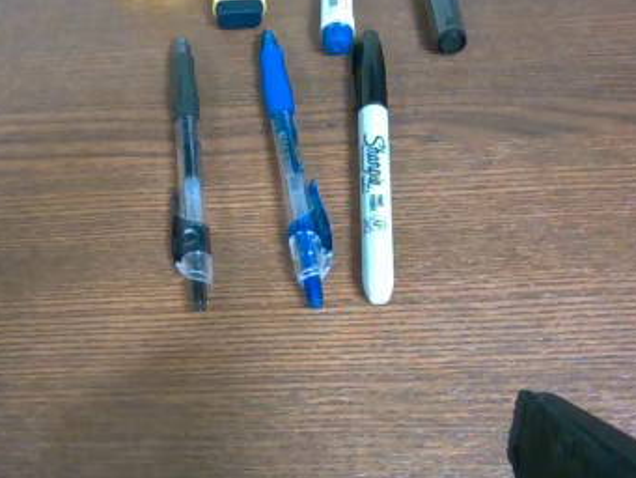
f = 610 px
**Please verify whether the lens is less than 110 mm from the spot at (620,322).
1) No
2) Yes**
1

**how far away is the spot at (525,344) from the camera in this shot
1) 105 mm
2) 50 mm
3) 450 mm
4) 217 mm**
4

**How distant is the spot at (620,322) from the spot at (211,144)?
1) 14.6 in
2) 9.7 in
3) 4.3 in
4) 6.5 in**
4

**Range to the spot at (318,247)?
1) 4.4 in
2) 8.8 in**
2

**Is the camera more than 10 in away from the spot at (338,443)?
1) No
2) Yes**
1

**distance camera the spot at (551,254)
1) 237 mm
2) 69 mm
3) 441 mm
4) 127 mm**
1

